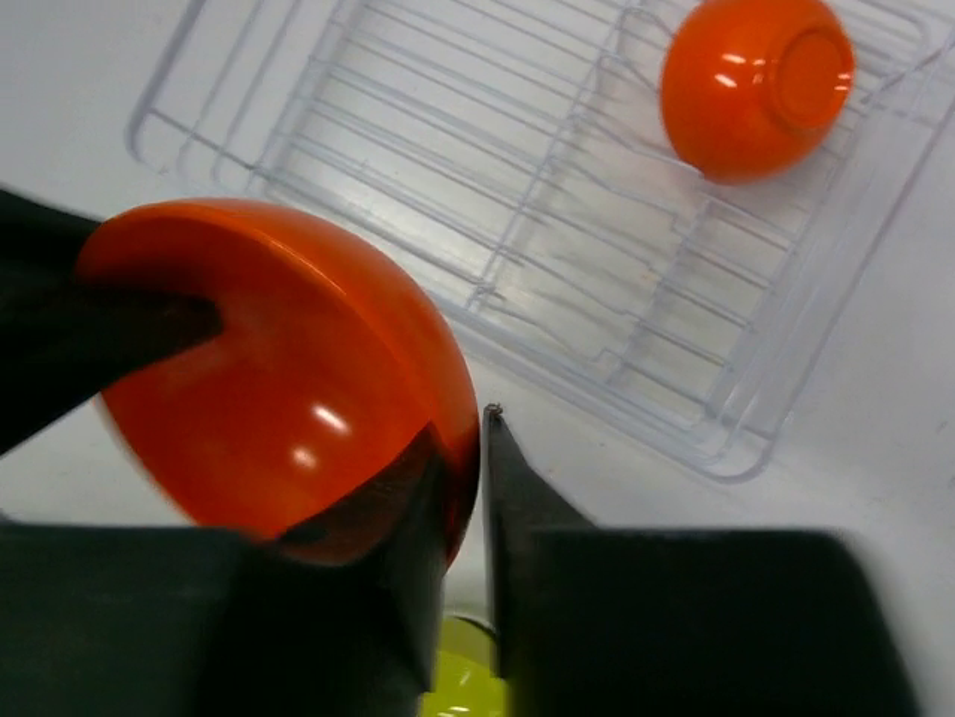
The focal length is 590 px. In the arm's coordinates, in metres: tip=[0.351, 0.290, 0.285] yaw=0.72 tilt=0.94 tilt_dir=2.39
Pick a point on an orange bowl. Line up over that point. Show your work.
Orange bowl: at (757, 70)
Spot straight below the gripper: (468, 428)
Error right in the image ≈ 0.121 m
Error up in the image ≈ 0.173 m
Image right, in the arm's axes = (cos(yaw), sin(yaw)) = (cos(0.72), sin(0.72)) = (0.752, 0.659)
Image up, in the arm's axes = (-sin(yaw), cos(yaw)) = (-0.659, 0.752)
Move = error right × image right + error up × image up = 0.121 × (0.752, 0.659) + 0.173 × (-0.659, 0.752) = (-0.023, 0.210) m
New position = tip + move = (0.351, 0.290) + (-0.023, 0.210) = (0.328, 0.500) m
Distance to move = √((-0.023)² + 0.210²) = 0.211 m
Lined up to begin with (within 0.02 m)? 0.211 ≥ 0.02, so no
